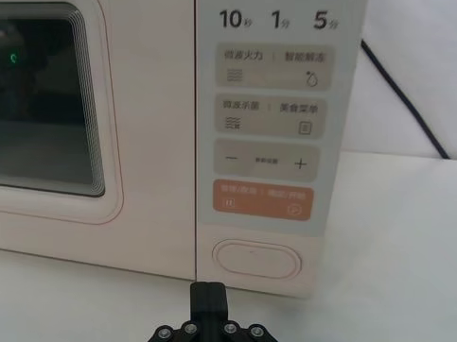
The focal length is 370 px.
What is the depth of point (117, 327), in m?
0.244
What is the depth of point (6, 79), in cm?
22.8
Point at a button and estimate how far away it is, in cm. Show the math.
Position in the image: (242, 258)
Opposite edges: (213, 254), (300, 265)
Size in the image = sqrt((300 - 213)**2 + (265 - 254)**2) = 88 px
Actual size ~ 5.6 cm
Depth = focal length * actual size / size in the image = 370 * 5.6 / 88 = 23.5 cm
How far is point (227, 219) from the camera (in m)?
0.231
